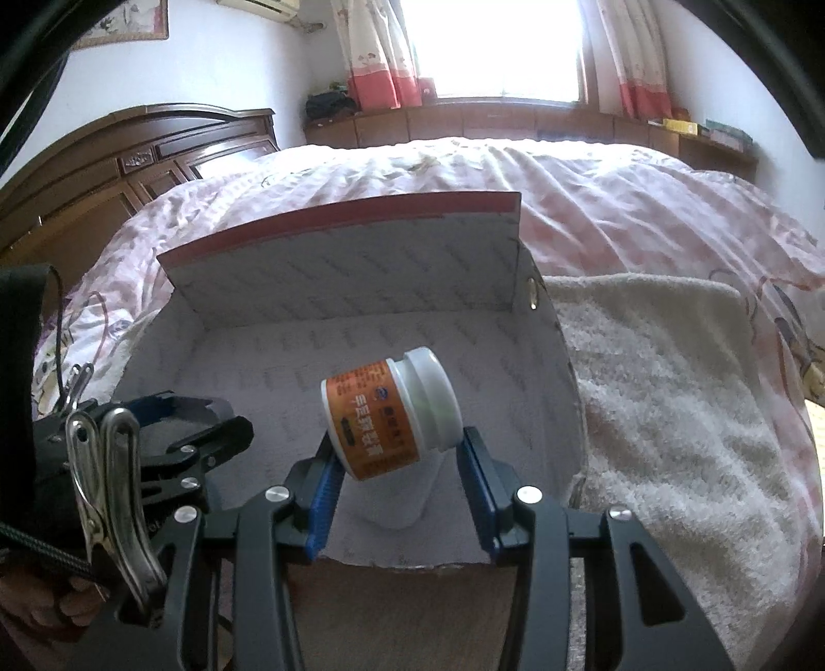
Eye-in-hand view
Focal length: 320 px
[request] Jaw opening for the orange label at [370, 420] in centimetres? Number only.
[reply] 2.3
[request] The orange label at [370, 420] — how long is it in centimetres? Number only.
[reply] 3.6
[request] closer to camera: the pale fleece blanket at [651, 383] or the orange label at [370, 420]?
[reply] orange label
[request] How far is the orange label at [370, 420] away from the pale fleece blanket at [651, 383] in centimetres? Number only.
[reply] 17.4
